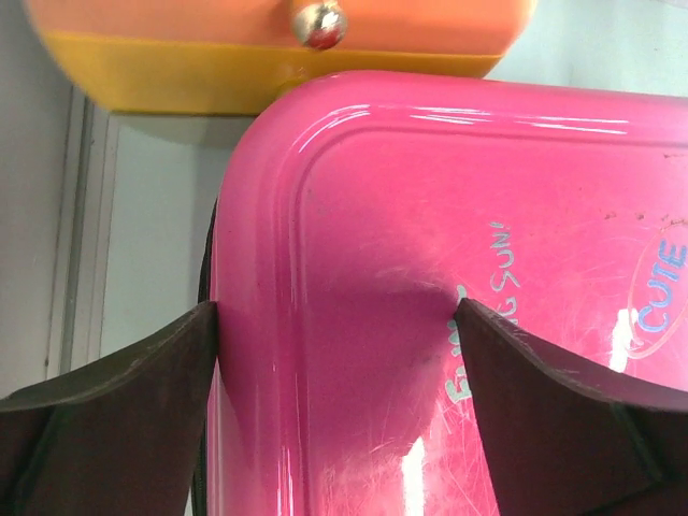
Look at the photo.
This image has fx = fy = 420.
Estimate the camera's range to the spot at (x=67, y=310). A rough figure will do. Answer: 32 centimeters
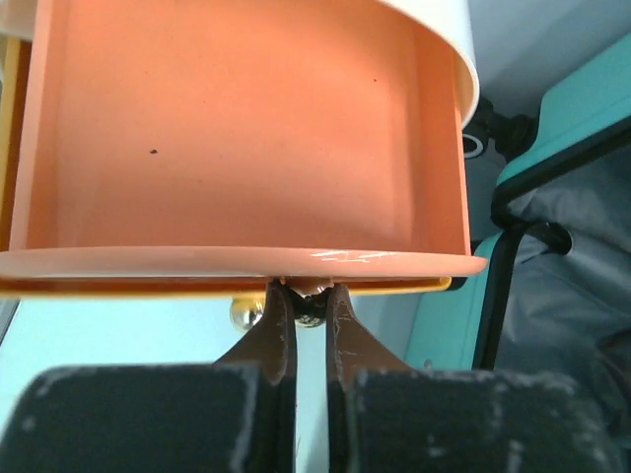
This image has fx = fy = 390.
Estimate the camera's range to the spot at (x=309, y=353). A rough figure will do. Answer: 37 centimeters
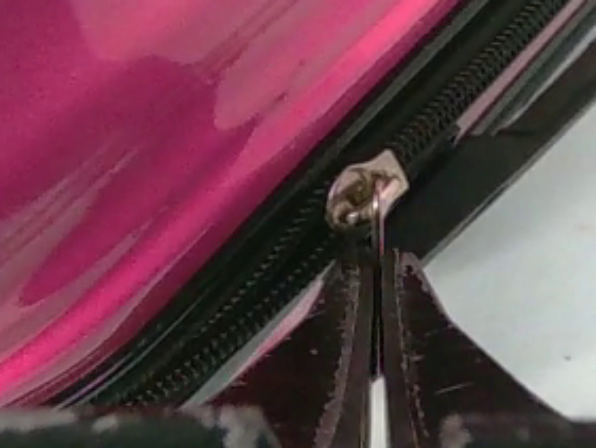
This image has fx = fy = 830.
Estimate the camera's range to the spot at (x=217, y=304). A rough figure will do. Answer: 14 centimeters
